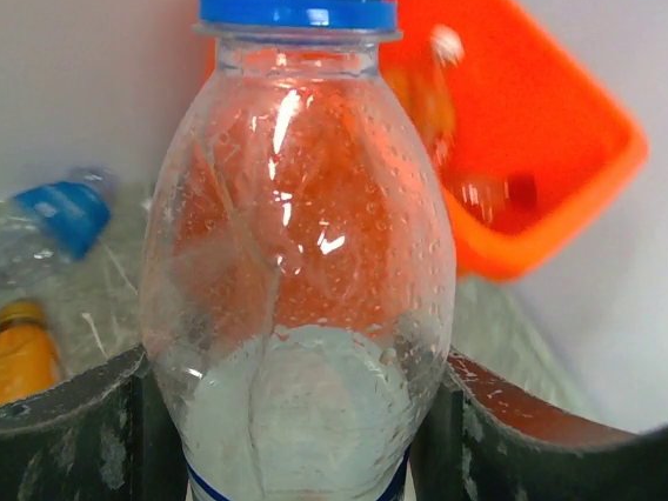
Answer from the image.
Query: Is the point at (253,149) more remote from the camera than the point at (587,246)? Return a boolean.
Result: false
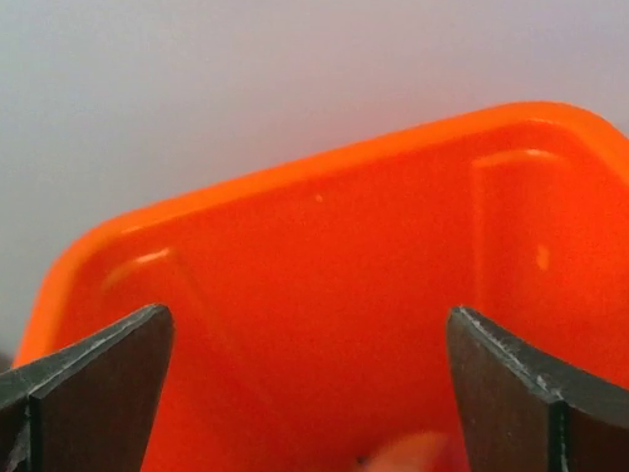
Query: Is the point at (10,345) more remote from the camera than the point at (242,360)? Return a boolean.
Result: true
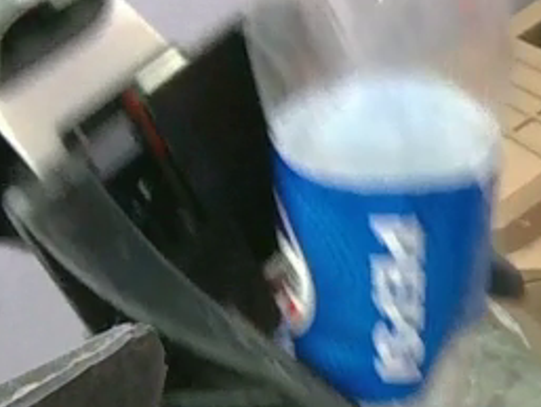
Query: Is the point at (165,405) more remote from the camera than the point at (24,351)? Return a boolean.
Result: false
